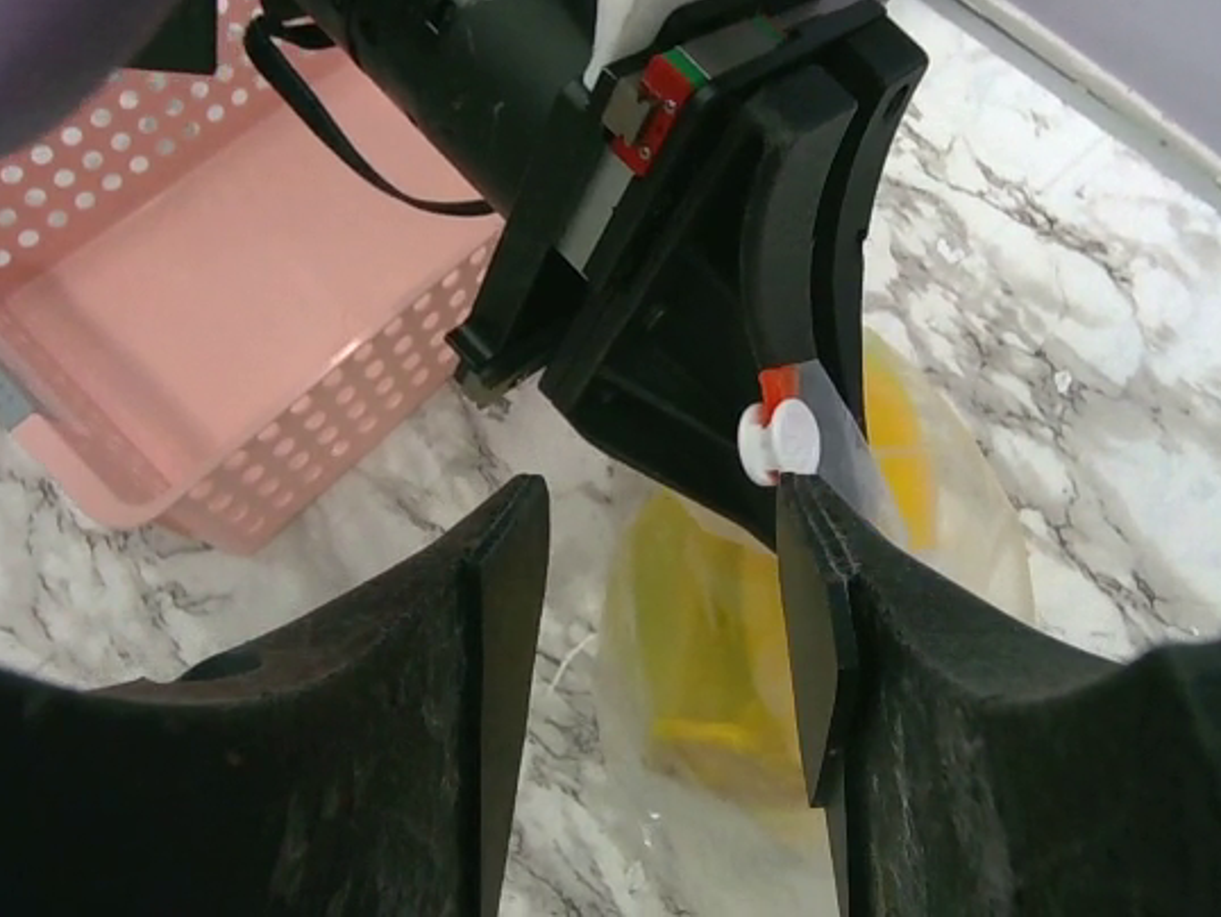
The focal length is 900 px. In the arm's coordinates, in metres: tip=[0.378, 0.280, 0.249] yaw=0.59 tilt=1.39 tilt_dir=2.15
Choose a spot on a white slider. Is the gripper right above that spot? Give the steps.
White slider: at (777, 450)
Where the gripper would land: (662, 707)
Offset right in the picture ≈ 0.021 m
Offset up in the picture ≈ 0.012 m
Picture right, in the arm's axes = (cos(yaw), sin(yaw)) = (cos(0.59), sin(0.59)) = (0.831, 0.556)
Picture up, in the arm's axes = (-sin(yaw), cos(yaw)) = (-0.556, 0.831)
Move = offset right · picture right + offset up · picture up = 0.021 · (0.831, 0.556) + 0.012 · (-0.556, 0.831) = (0.011, 0.022) m
Goal = tip + move = (0.378, 0.280) + (0.011, 0.022) = (0.389, 0.302) m
Length of the move = √(0.011² + 0.022²) = 0.025 m
Lined up (within 0.02 m)? 0.025 ≥ 0.02, so no
